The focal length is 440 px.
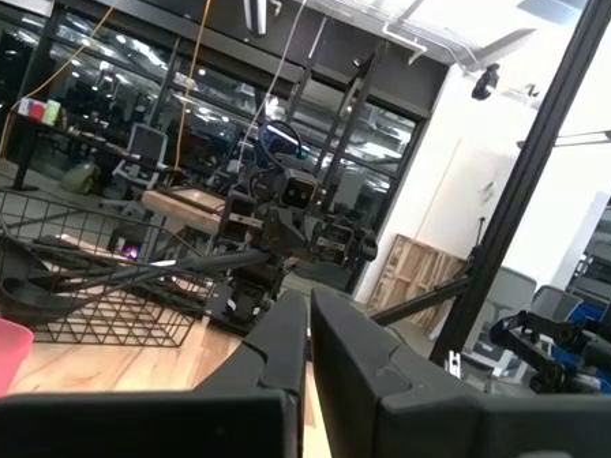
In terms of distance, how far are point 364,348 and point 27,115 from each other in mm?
4752

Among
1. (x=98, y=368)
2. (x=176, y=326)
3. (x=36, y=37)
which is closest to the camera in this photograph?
(x=98, y=368)

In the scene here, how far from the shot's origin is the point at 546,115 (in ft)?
2.548

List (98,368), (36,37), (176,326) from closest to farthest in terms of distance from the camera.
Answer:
(98,368), (176,326), (36,37)

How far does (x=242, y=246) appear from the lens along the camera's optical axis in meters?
0.608

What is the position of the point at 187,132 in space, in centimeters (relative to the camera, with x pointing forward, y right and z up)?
(476.7, -129.7, 105.1)

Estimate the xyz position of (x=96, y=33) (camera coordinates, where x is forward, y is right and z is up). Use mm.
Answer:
(4597, -2258, 2111)

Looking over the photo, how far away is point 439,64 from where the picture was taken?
5118 millimetres

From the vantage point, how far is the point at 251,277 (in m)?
0.751

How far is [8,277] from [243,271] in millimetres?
346

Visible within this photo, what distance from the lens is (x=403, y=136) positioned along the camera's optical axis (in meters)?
5.183

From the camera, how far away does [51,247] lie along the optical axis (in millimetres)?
726

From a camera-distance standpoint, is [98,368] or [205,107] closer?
[98,368]

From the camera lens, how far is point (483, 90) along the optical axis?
15.941 ft

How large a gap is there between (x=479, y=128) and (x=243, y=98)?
264.0 cm

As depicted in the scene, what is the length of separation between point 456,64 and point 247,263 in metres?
5.088

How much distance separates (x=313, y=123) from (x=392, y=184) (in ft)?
3.810

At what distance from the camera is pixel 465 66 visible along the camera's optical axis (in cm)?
495.8

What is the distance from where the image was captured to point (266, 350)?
0.232ft

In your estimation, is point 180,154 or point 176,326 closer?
point 176,326

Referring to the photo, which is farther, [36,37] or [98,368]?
[36,37]

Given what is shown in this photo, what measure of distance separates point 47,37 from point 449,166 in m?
4.604

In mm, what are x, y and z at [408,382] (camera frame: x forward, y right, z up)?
(63, 14, -22)
